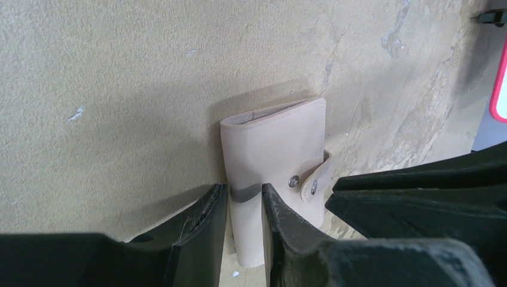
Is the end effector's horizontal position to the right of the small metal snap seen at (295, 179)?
no

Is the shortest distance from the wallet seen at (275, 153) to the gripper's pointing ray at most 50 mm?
yes

